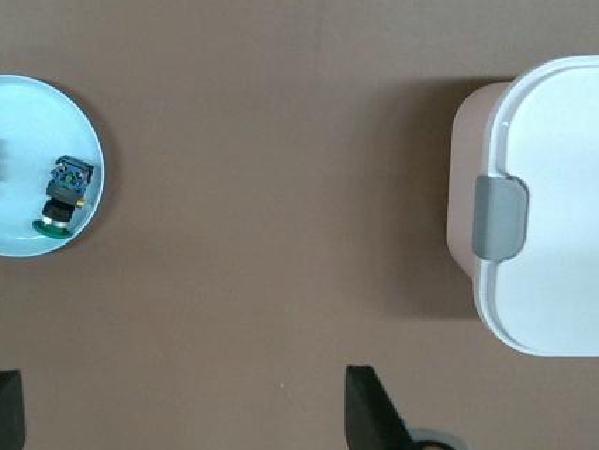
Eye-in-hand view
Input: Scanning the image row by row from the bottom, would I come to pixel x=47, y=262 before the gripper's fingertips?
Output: No.
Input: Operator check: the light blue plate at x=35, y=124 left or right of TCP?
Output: left
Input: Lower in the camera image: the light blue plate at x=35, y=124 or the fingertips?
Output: In the camera image, the fingertips appear lower than the light blue plate at x=35, y=124.
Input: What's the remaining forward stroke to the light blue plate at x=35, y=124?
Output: Estimated 39.0 centimetres.
